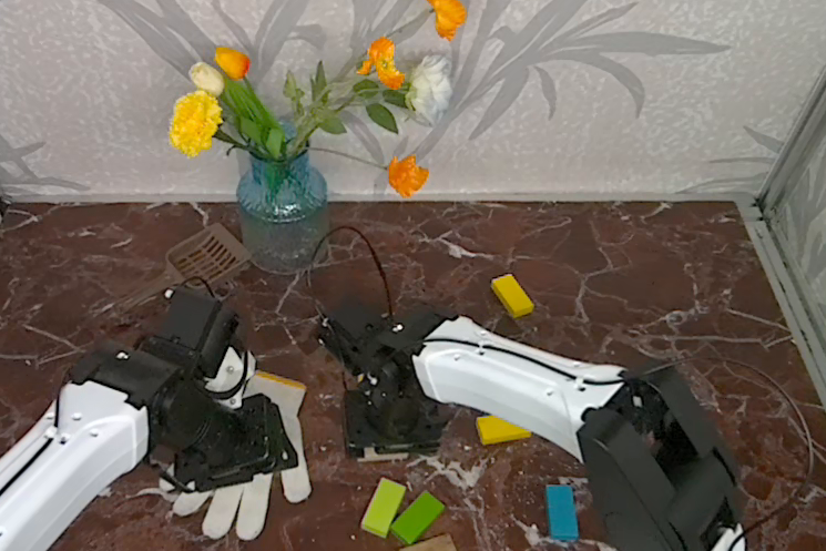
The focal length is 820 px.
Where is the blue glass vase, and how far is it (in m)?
(295, 247), 1.168 m
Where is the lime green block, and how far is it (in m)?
(387, 497), 0.925 m
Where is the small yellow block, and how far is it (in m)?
(506, 285), 1.127 m
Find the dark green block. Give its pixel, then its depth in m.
(416, 521), 0.907 m
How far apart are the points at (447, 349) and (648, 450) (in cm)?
17.2
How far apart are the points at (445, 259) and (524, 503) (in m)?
0.37
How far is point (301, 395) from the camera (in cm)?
102.0
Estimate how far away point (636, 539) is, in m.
0.57
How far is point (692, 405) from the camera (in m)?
0.58
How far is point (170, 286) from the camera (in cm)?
112.6
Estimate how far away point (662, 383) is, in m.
0.57
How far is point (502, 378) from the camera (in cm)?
63.6
